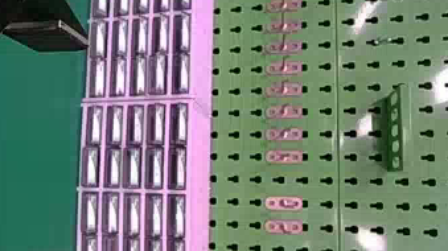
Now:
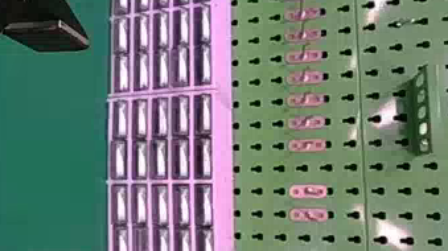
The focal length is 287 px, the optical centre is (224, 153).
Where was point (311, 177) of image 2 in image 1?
[287, 189]
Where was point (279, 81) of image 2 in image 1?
[259, 91]
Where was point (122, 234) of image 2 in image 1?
[91, 244]
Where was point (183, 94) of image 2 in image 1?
[159, 102]
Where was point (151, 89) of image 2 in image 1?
[127, 95]
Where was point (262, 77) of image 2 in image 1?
[242, 87]
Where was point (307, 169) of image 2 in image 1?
[283, 181]
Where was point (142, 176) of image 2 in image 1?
[114, 184]
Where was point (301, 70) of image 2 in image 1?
[281, 82]
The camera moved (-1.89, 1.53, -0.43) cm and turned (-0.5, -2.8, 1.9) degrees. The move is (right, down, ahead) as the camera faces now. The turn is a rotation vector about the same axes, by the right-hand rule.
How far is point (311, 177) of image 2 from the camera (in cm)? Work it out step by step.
Same point in image 1: (287, 189)
Lens distortion: small
Corrected for the turn = (287, 189) rotated by (0.5, 2.8, -1.9) degrees = (303, 185)
Parallax in x = 303 - 311 = -8 px, too small to triangulate
Depth: about 61.3 cm
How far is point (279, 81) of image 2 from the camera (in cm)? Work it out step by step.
Same point in image 1: (259, 91)
Lens distortion: small
Corrected for the turn = (259, 91) rotated by (0.5, 2.8, -1.9) degrees = (271, 87)
Parallax in x = 271 - 279 = -8 px, too small to triangulate
Depth: about 65.9 cm
